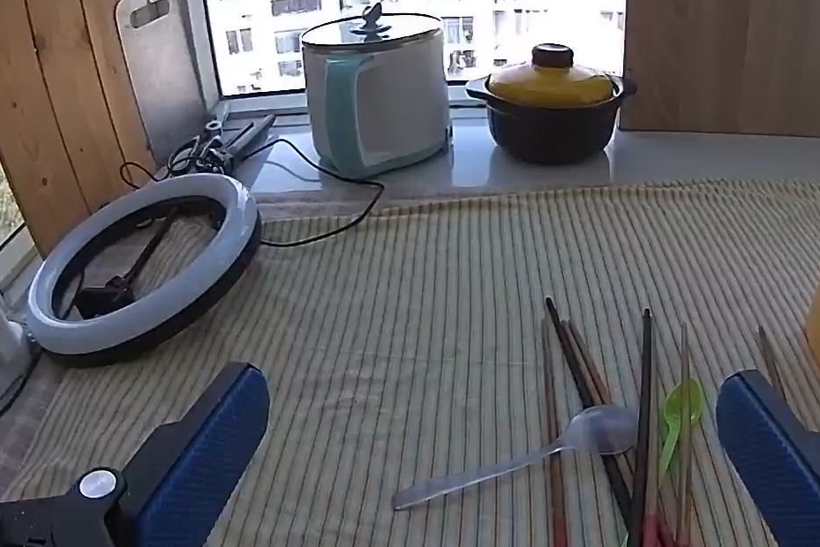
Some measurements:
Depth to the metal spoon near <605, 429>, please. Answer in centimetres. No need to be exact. about 30 centimetres
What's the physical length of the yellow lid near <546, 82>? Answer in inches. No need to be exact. about 5 inches
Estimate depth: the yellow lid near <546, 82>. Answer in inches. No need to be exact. about 22 inches
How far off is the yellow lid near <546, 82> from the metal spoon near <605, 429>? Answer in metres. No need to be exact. about 0.38 metres
